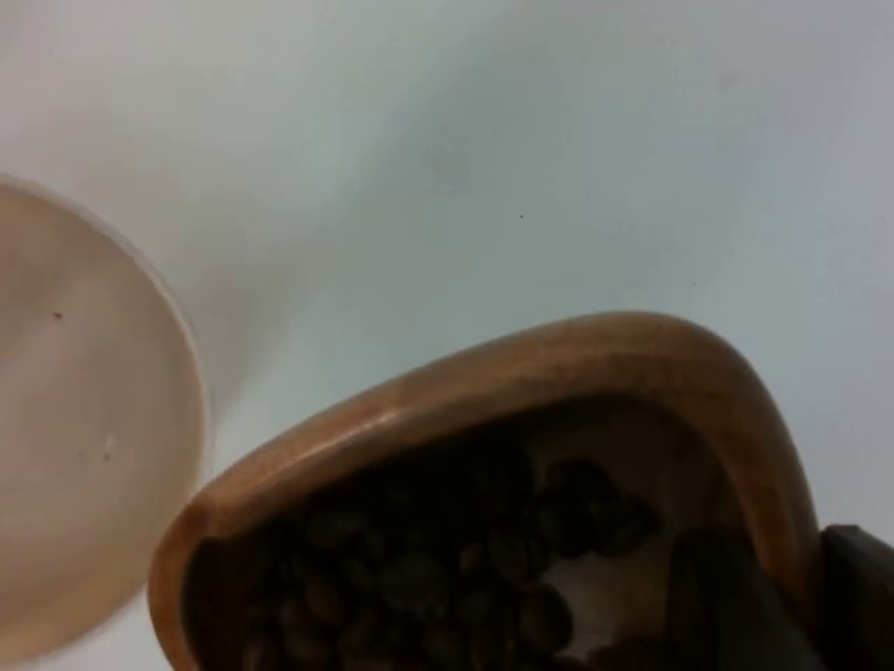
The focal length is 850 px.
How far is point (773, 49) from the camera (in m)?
0.418
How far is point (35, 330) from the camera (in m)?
0.367
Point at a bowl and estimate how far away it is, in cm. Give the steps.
Position in the image: (104, 413)
Edges: (103, 228), (103, 618)
Apparent size = 618 − 228 = 390 px
Actual size ≈ 16.4 cm
Distance from the camera = focal length × actual size ÷ apparent size = 850 × 16.4 ÷ 390 = 35.7 cm
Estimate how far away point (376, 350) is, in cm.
38.5
